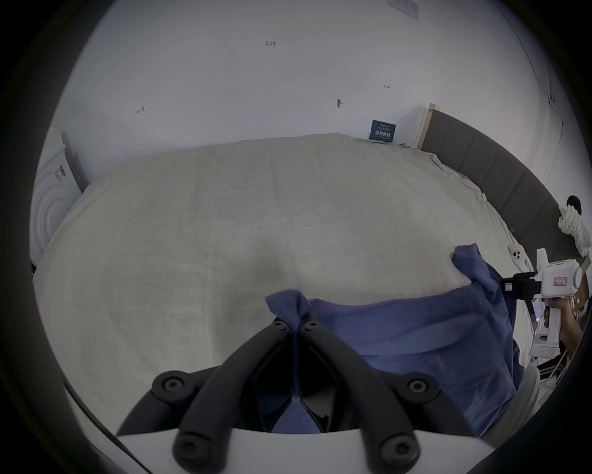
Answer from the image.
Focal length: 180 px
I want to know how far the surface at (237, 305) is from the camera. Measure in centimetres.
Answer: 21.5 centimetres
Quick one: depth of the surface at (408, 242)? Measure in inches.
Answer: 12.1 inches
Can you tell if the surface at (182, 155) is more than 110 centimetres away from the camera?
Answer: no
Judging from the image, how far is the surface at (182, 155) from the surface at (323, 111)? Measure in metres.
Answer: 0.681 metres
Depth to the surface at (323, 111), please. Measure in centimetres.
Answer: 71.0 centimetres
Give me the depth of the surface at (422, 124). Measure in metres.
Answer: 0.761 metres
